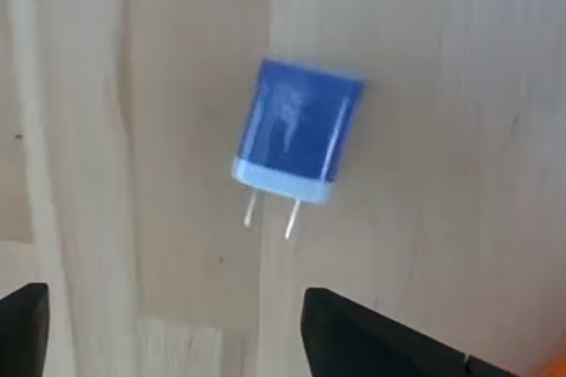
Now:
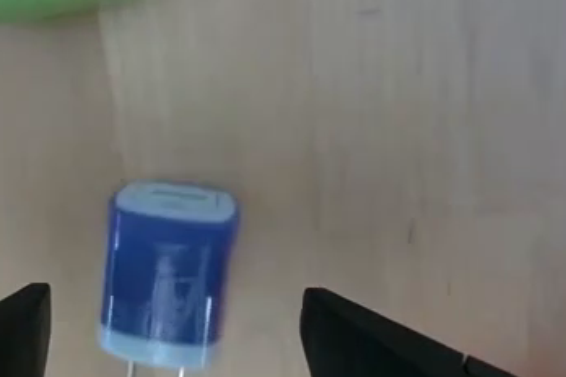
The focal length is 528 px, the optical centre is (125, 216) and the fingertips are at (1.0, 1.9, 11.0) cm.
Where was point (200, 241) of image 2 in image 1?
[332, 92]
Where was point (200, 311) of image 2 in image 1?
[323, 149]
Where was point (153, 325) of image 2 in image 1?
[281, 158]
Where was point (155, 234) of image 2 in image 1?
[295, 83]
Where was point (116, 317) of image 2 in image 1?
[251, 150]
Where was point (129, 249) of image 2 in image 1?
[271, 94]
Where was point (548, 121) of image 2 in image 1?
out of view
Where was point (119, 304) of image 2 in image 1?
[255, 140]
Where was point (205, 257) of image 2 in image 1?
[334, 106]
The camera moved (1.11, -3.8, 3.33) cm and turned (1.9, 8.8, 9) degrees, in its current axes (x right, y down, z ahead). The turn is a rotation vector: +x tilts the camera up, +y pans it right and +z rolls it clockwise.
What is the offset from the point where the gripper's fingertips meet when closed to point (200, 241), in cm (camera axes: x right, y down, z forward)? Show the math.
In image 1: (332, 92)
Lens distortion: small
Without the rotation = (332, 92) rotated by (-1.9, -8.8, -9) degrees = (223, 92)
Parallax in y = 92 - 241 = -149 px
Pixels from centre = 92 - 216 = -124 px
Depth = (focal length × move down - pixels from centre × move ahead) / parallax = (528 × (-3.8) - (-124) × 3.33) / (-149) = (-2006.4 - (-412.92)) / (-149) = -1593.48 / (-149) = 10.7 cm
Right of the camera = (x - centre x) × depth / focal length = (200 - 125) × 10.7 / 528 = 1.5 cm
Down from the camera = (y - centre y) × depth / focal length = (241 - 216) × 10.7 / 528 = 0.5 cm
Offset = (right, down, depth) - fingertips = (1.5, 0.5, 10.7) - (1.0, 1.9, 11.0) = (0.5, -1.4, -0.3) cm
If I closed now, would that point be between the fingertips? maybe
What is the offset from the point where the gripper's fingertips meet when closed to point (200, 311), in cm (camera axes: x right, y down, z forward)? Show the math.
In image 1: (323, 149)
Lens distortion: small
Without the rotation = (323, 149) rotated by (-1.9, -8.8, -9) degrees = (224, 147)
Parallax in y = 147 - 311 = -164 px
Pixels from centre = 147 - 216 = -69 px
Depth = (focal length × move down - pixels from centre × move ahead) / parallax = (528 × (-3.8) - (-69) × 3.33) / (-164) = (-2006.4 - (-229.77)) / (-164) = -1776.63 / (-164) = 10.8 cm
Right of the camera = (x - centre x) × depth / focal length = (200 - 125) × 10.8 / 528 = 1.5 cm
Down from the camera = (y - centre y) × depth / focal length = (311 - 216) × 10.8 / 528 = 1.9 cm
Offset = (right, down, depth) - fingertips = (1.5, 1.9, 10.8) - (1.0, 1.9, 11.0) = (0.5, 0.0, -0.2) cm
If I closed now, would that point be between the fingertips? yes
